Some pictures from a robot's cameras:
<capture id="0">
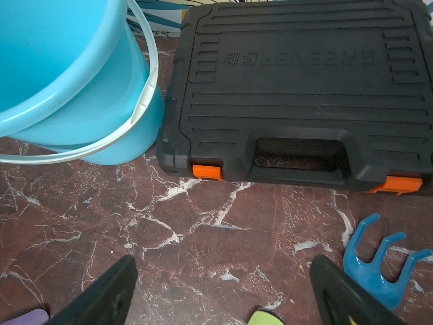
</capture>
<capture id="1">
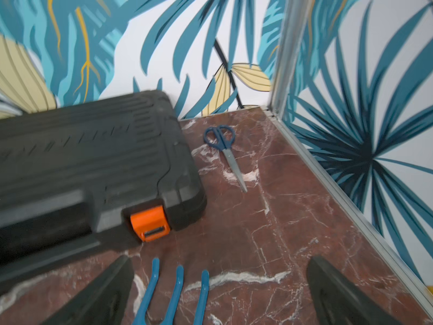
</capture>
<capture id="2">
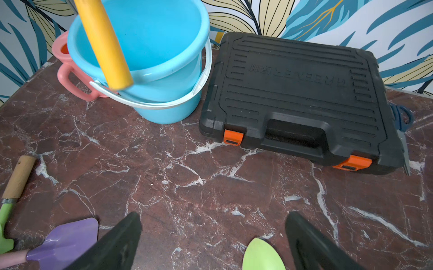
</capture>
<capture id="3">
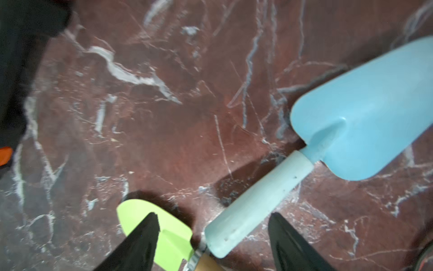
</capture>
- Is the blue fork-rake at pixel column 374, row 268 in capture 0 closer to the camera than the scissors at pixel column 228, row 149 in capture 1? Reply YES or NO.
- YES
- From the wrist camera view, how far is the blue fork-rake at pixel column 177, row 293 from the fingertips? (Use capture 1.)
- 15.9 cm
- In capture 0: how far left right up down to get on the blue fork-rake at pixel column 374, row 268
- 19.3 cm right, then 13.0 cm down
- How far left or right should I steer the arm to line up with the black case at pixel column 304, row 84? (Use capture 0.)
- 10.5 cm right
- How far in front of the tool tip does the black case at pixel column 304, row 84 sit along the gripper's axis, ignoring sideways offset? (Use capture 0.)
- 19.4 cm
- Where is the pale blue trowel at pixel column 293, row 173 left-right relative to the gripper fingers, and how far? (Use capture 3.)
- 6.3 cm right
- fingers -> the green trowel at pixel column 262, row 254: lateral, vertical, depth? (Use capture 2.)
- 8.5 cm right, then 20.7 cm down, then 8.5 cm forward
